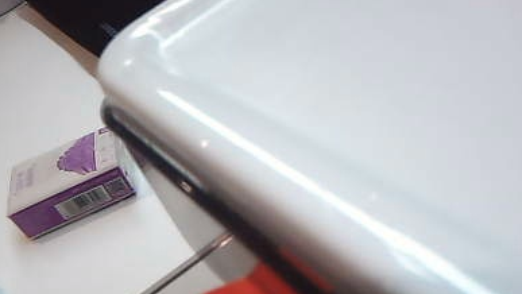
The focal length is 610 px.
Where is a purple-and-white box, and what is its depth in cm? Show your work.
Pixel: (72, 185)
Edges: (6, 212), (118, 161)
Size in the image = sqrt((118 - 6)**2 + (212 - 161)**2) = 123 px
Real size ~ 7.5 cm
Distance = focal length * real size / size in the image = 610 * 7.5 / 123 = 37.2 cm
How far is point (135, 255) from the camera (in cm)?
34.2
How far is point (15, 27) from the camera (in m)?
0.73
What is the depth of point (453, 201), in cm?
6.7
